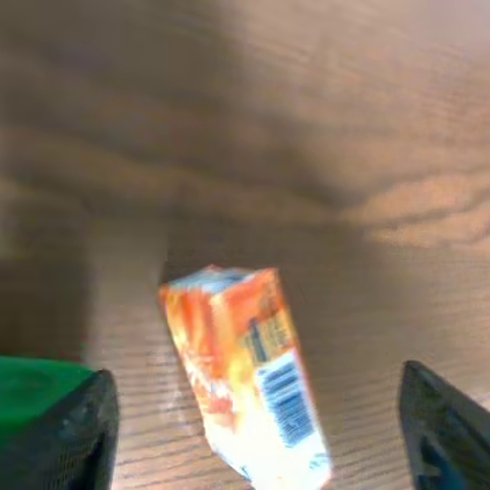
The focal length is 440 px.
Give the along-axis distance from the fingertip plane to the orange packet located at (248, 374). Answer in centimeters. Use a full sentence.
Along the gripper's pointing direction, the orange packet located at (248, 374) lies ahead of the fingertips by 3 centimetres.

hand lined up w/ the orange packet located at (248, 374) to within 1 centimetre?
nope

